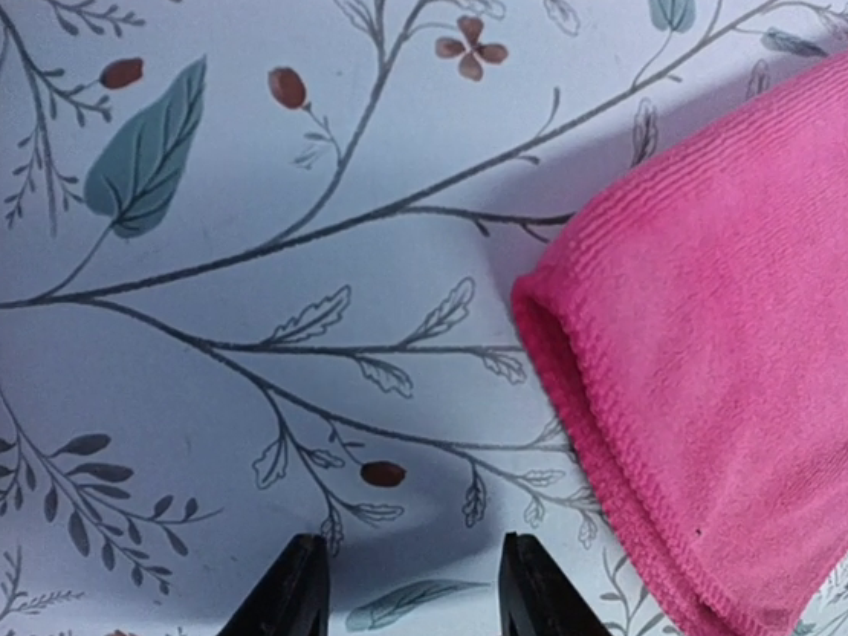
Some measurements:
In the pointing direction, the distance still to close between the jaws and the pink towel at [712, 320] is 2 cm.
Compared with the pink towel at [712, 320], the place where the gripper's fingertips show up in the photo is lower.
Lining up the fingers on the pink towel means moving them 6 cm to the right and 4 cm up.
